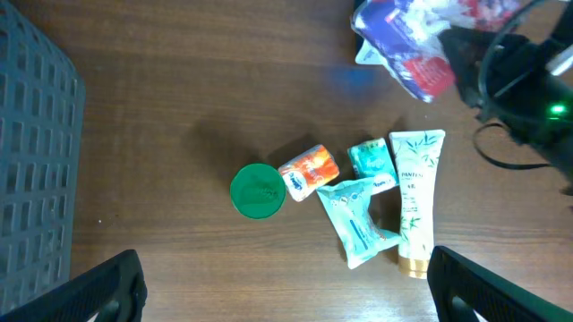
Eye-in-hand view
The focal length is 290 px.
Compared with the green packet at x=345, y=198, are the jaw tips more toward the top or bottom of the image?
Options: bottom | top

bottom

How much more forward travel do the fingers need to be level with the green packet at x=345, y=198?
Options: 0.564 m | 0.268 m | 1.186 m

0.268 m

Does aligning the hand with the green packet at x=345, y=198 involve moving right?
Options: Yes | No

Yes

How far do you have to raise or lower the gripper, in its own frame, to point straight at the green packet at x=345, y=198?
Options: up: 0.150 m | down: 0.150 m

down: 0.150 m

